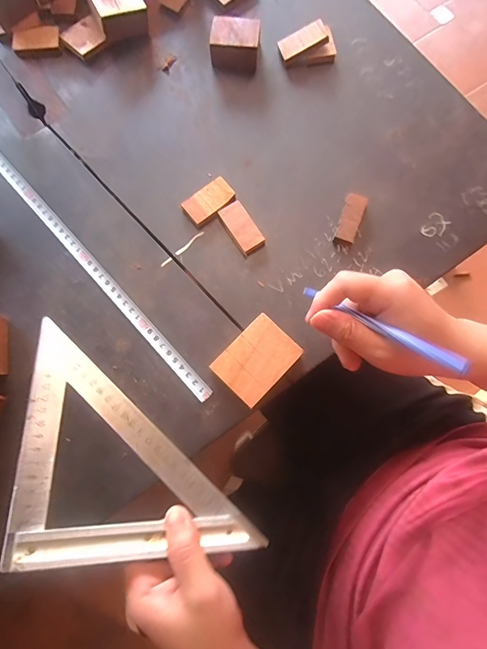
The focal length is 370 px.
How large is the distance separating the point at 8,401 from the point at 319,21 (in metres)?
0.54

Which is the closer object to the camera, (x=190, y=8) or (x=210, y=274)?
(x=210, y=274)

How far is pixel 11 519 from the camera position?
0.882 ft

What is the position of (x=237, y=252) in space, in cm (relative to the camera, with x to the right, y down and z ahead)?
(-0.6, -7.7, 39.4)

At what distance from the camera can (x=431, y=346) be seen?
251mm

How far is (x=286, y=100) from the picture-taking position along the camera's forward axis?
439mm

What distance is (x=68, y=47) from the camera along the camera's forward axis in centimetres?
44.7

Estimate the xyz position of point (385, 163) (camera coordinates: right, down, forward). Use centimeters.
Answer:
(16.0, -18.2, 41.9)

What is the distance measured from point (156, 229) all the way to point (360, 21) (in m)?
0.36

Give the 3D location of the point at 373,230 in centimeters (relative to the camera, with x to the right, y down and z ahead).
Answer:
(14.1, -10.2, 40.3)

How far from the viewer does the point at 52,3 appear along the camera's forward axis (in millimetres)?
457

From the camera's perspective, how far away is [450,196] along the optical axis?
40.7 cm

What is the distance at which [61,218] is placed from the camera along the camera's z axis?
407mm

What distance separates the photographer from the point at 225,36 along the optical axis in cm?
42.2

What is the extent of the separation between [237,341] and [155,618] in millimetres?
218

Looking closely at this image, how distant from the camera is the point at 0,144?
1.402 ft

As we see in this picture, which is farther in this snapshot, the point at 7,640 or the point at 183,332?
the point at 7,640

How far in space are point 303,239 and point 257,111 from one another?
0.561 feet

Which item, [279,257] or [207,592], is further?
[279,257]

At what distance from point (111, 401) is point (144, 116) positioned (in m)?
0.33

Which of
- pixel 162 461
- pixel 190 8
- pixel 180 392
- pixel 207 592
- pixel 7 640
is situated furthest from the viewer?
pixel 7 640

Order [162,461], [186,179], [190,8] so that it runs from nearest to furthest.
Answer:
[162,461]
[186,179]
[190,8]

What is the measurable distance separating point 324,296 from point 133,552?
237mm
